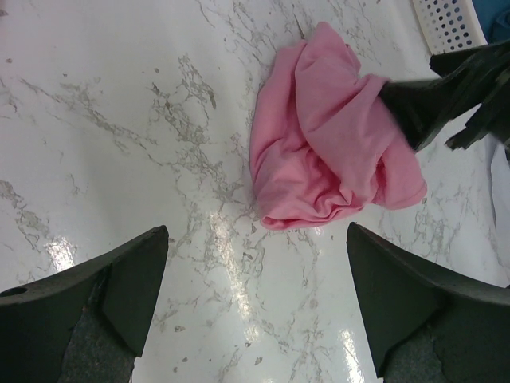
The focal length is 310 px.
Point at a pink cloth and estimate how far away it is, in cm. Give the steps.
Position in the image: (330, 152)
Edge pixels: (309, 41), (346, 216)
Span in pixels = sqrt((346 - 309)^2 + (216 - 41)^2) = 179 px
Real span ≈ 19.8 cm
Distance = focal length * real span / span in pixels = 310 * 19.8 / 179 = 34.3 cm
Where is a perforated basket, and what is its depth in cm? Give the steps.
Position in the image: (449, 21)
Edge pixels: (422, 28), (476, 15)
Span in pixels = sqrt((476 - 422)^2 + (28 - 15)^2) = 56 px
Real span ≈ 8.3 cm
Distance = focal length * real span / span in pixels = 310 * 8.3 / 56 = 45.9 cm
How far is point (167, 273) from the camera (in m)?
0.310
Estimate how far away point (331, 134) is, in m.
0.308
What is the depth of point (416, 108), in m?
0.285
